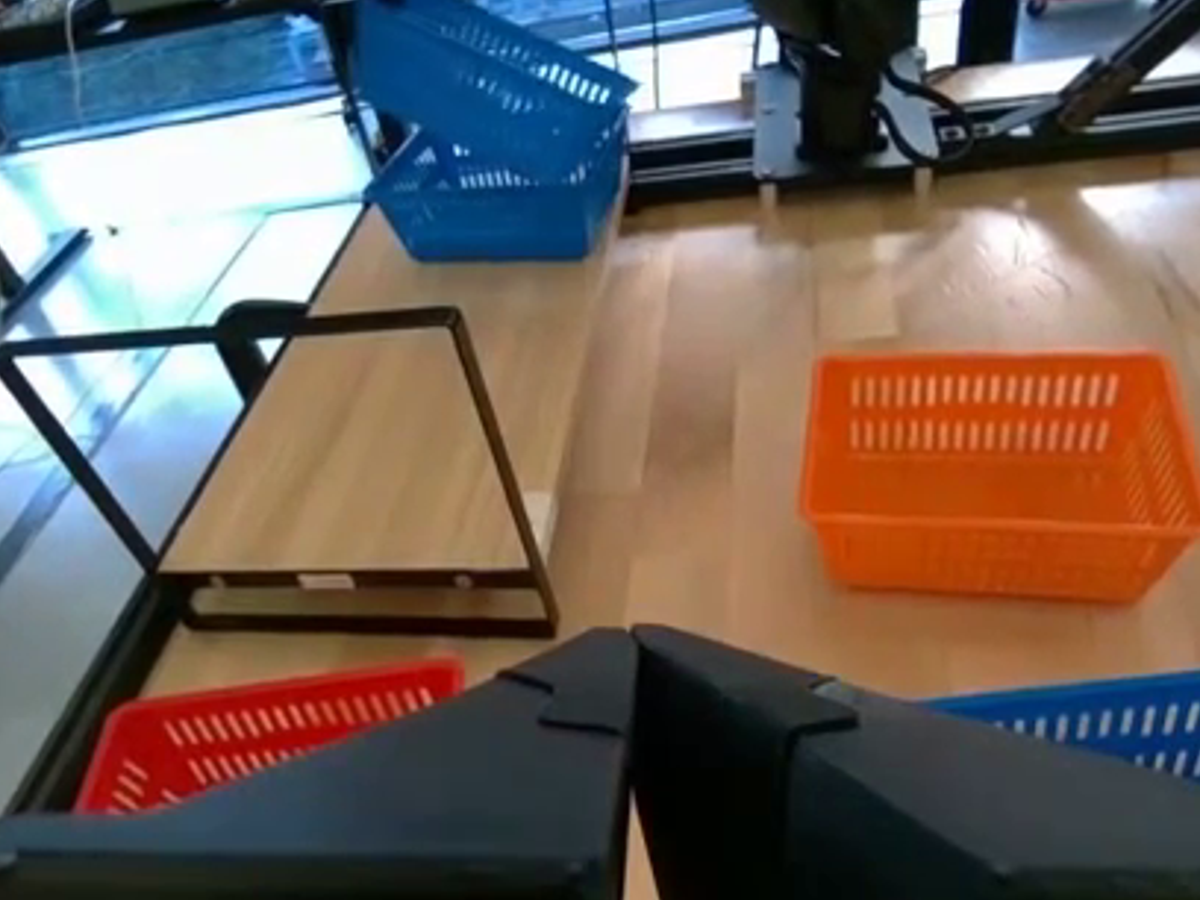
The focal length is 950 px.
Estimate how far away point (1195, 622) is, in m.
0.404
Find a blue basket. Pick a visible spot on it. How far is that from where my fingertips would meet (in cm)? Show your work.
Where the fingertips would meet: pixel (629, 671), depth ≈ 11.0 cm
Blue basket: pixel (507, 95), depth ≈ 61.9 cm
Ahead = object depth - fingertip depth = 61.9 - 11.0 = 50.9 cm
Right of the fingertips ≈ -3.3 cm
Down from the fingertips ≈ -28.8 cm
Straight-line distance = sqrt(ahead^2 + right^2 + down^2) = sqrt(50.9^2 + (-3.3)^2 + (-28.8)^2) = 58.6 cm
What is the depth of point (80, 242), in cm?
352.7
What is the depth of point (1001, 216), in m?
0.667
